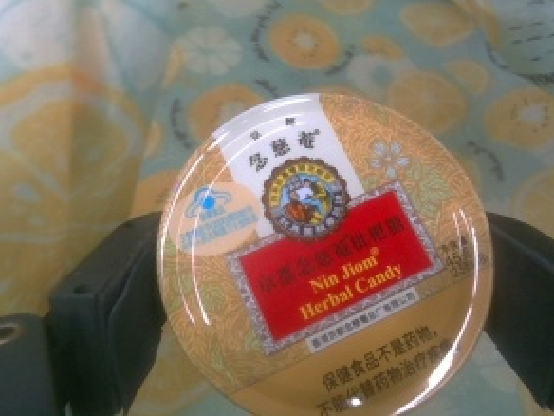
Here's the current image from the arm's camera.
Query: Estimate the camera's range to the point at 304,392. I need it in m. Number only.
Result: 0.069
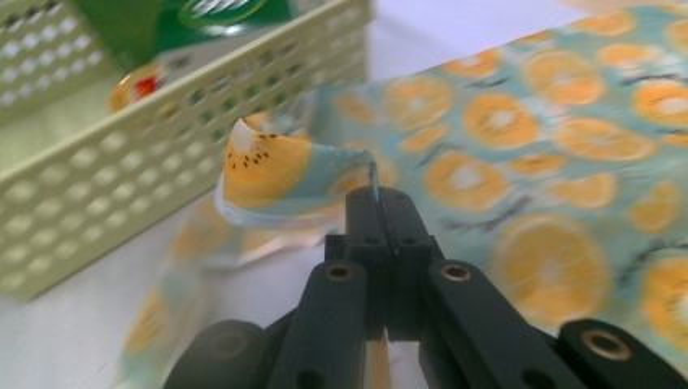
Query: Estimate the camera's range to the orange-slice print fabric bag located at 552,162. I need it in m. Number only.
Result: 0.211
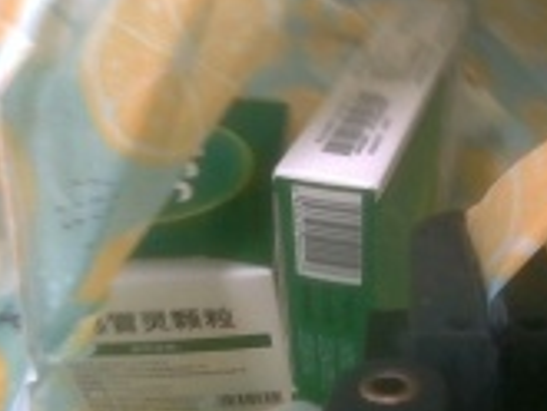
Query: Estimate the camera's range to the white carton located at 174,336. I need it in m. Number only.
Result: 0.215
